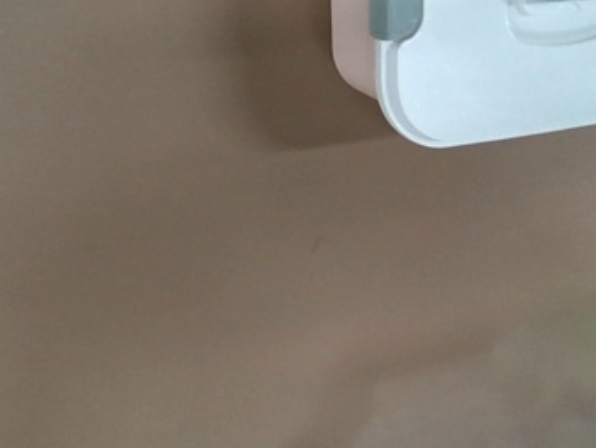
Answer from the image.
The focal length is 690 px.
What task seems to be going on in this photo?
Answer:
Handling a lidded container
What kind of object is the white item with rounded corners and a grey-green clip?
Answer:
Container
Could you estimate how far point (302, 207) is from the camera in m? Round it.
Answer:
0.68
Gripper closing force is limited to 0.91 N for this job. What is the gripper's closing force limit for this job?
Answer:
The gripper's closing force is limited to 0.91 N.
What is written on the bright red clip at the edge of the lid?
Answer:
The clip is grey-green, not red
